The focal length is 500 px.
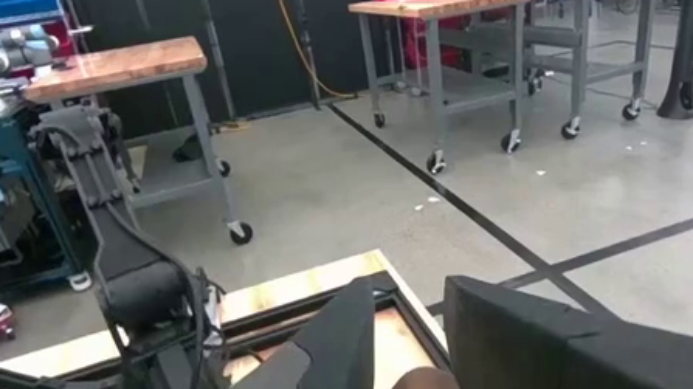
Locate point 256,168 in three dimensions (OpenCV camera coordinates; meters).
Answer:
(-0.642, -0.186, 3.626)

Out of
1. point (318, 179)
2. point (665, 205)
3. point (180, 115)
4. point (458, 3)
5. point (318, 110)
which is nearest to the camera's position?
point (665, 205)

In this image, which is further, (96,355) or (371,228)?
(371,228)

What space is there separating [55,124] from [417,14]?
2.672 metres

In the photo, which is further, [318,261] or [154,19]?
[154,19]

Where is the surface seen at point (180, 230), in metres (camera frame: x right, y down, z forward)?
(-0.950, 0.207, 2.897)

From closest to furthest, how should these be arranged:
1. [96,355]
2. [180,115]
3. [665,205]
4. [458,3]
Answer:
[96,355] < [665,205] < [458,3] < [180,115]

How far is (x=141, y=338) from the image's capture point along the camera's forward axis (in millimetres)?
460

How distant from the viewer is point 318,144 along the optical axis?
12.740ft

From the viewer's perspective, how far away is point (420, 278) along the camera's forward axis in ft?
7.150

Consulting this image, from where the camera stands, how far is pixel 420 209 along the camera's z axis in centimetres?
274.3

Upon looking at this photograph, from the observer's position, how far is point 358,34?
4702 millimetres

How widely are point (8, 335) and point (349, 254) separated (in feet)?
5.108

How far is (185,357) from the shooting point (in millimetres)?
456

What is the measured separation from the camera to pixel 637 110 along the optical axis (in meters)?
3.424

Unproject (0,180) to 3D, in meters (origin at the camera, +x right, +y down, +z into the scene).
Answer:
(-1.534, -0.060, 2.254)

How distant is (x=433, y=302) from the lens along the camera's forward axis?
2011 millimetres

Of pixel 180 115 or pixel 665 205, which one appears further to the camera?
pixel 180 115

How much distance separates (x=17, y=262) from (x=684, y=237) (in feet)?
10.489

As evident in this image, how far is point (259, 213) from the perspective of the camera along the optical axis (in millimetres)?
2975

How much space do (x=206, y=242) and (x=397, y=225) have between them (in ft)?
3.400

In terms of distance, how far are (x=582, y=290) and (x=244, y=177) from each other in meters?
2.319

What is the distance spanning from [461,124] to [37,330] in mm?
3020
